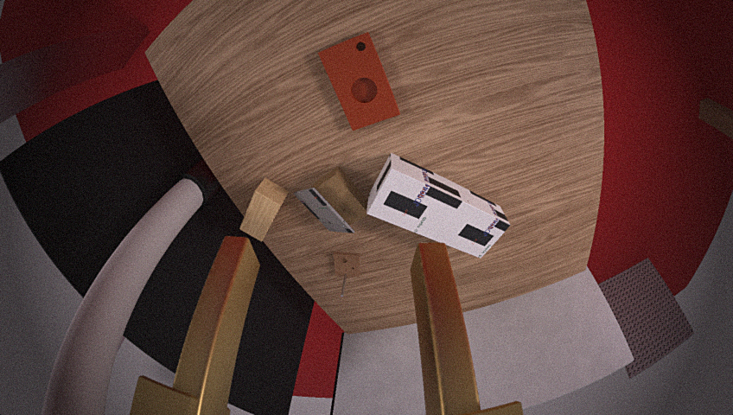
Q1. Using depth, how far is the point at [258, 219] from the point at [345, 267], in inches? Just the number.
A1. 8

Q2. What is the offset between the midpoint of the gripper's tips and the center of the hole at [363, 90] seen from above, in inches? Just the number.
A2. 1

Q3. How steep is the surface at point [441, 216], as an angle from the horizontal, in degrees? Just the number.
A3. 0

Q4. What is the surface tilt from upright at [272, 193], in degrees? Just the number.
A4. 0

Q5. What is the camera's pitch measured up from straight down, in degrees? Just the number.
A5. 35

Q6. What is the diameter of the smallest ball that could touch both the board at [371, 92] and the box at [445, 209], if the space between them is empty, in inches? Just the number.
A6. 2

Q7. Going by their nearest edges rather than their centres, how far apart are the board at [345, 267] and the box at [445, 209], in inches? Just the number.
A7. 6

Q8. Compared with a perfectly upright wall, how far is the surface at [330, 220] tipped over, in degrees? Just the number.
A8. 54

